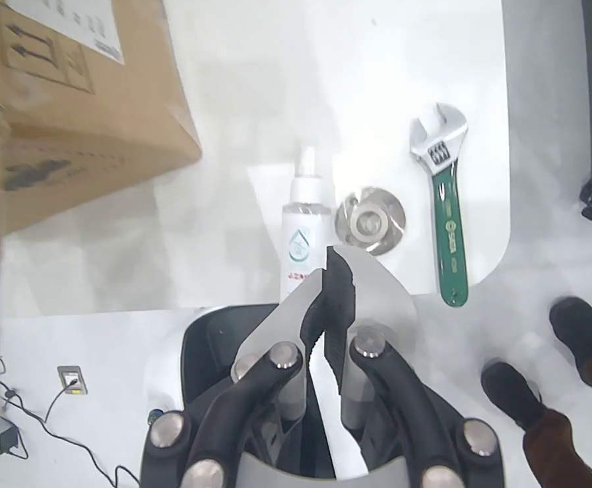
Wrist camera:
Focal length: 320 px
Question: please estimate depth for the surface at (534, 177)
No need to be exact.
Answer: approximately 72 cm

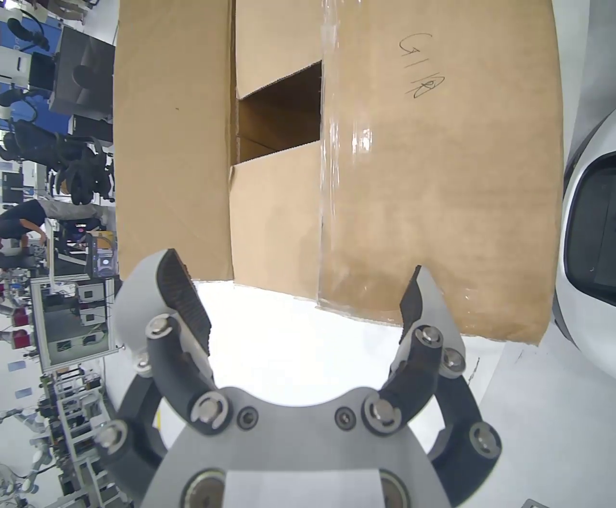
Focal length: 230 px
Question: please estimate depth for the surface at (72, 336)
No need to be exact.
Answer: approximately 269 cm

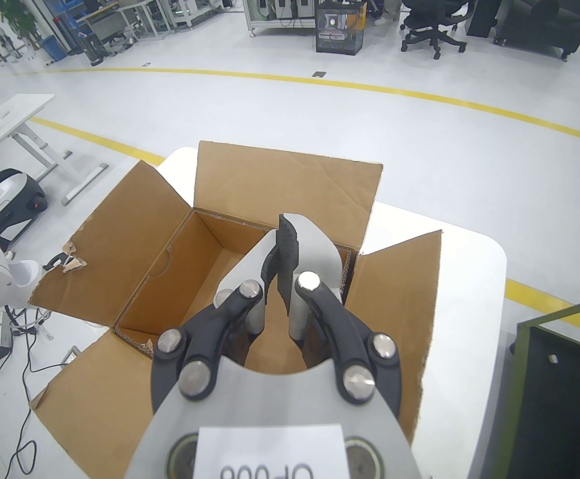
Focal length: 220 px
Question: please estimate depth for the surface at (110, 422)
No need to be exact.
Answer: approximately 22 cm

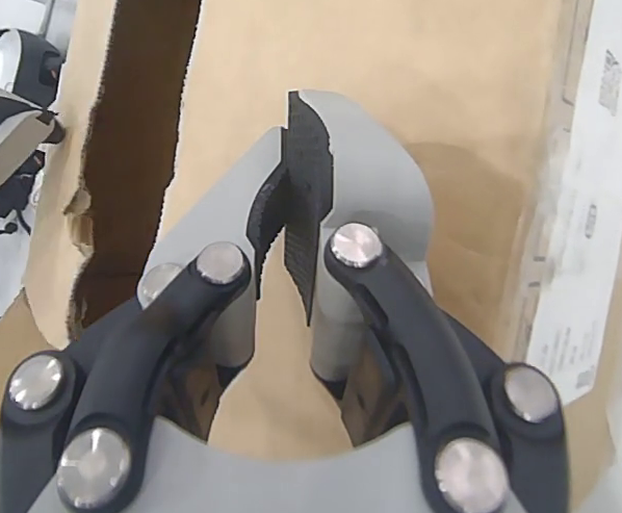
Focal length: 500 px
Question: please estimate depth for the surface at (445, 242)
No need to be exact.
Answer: approximately 12 cm

